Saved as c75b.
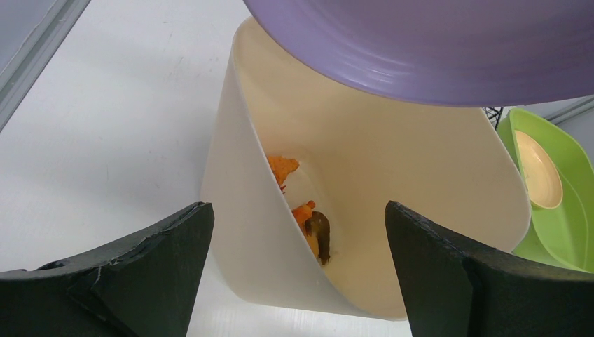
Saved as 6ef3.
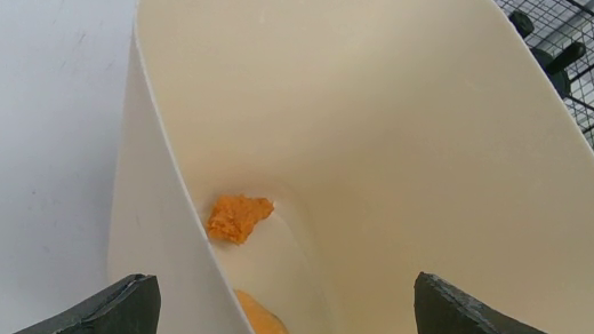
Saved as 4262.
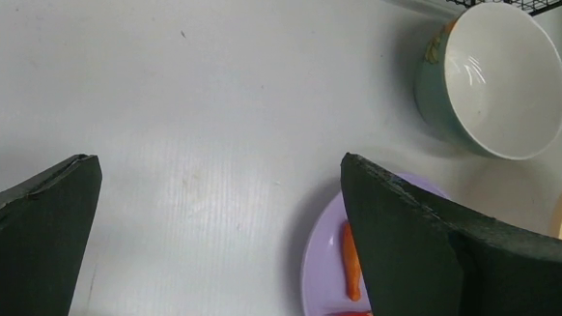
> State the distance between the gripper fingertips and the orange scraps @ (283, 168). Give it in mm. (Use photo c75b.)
299 mm
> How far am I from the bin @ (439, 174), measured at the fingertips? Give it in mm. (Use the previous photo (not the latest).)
228 mm
